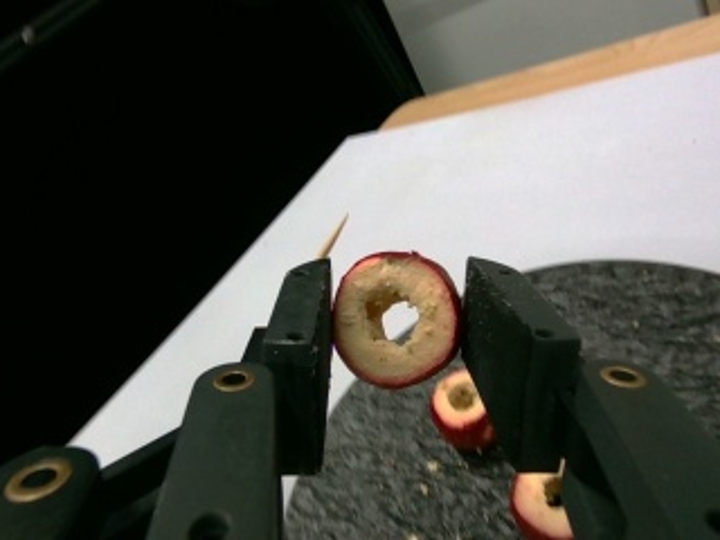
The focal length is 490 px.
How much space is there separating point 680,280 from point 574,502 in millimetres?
146

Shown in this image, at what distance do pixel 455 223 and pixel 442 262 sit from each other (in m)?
0.037

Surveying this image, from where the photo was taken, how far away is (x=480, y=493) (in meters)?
0.181

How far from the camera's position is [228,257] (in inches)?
51.97

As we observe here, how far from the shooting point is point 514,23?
1376 mm

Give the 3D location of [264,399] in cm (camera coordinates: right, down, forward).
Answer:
(-1.3, 1.7, 6.4)

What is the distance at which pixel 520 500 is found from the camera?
151 millimetres

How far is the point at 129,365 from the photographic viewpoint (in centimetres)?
118.7

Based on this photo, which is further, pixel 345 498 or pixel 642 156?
pixel 642 156

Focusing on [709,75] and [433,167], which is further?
[433,167]

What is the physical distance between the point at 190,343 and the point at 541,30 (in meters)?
1.331

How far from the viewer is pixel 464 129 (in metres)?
0.431

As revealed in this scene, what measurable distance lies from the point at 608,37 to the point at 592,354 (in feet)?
4.517

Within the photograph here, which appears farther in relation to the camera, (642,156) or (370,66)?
(370,66)

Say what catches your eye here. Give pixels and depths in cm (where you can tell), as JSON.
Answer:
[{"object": "plate", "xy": [696, 327], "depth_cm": 16.9}, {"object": "cored red fruit ring", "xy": [397, 322]}]

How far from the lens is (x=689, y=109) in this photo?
27.5 cm

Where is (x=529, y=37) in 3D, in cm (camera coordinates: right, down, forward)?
(48.0, -66.0, 137.8)

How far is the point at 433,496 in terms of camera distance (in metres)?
0.191
